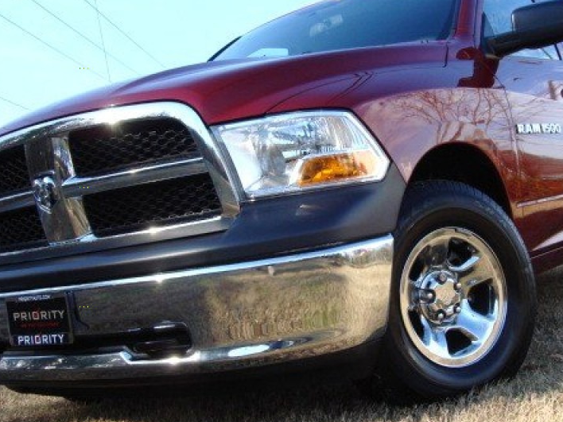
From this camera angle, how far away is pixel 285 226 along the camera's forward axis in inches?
89.7

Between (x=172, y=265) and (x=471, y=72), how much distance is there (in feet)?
5.28

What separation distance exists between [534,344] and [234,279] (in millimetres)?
1907

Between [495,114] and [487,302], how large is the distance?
828 mm

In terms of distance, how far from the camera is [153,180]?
7.99 feet

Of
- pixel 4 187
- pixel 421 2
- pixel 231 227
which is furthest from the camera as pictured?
pixel 421 2

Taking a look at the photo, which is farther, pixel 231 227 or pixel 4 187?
pixel 4 187

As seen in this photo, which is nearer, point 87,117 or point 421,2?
point 87,117

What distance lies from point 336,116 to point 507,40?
1.23 m

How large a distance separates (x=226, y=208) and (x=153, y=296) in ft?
1.17

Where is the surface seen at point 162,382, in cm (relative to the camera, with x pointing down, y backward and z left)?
(55, -238, 38)

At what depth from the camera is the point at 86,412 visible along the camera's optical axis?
3394 mm

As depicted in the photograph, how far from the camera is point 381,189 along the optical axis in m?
2.43

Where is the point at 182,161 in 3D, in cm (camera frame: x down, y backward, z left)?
(-16, -241, 32)

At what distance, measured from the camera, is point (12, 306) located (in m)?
2.67

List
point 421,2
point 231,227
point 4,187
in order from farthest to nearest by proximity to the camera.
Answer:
1. point 421,2
2. point 4,187
3. point 231,227

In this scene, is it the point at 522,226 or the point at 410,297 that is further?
the point at 522,226

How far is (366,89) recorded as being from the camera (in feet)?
8.46

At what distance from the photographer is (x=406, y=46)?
2.94 m

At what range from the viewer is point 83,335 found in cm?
249

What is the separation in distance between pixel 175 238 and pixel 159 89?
0.52 metres

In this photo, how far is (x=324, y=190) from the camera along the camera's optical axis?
7.73 feet

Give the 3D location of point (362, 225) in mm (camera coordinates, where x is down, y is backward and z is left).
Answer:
(46, -2340, -260)
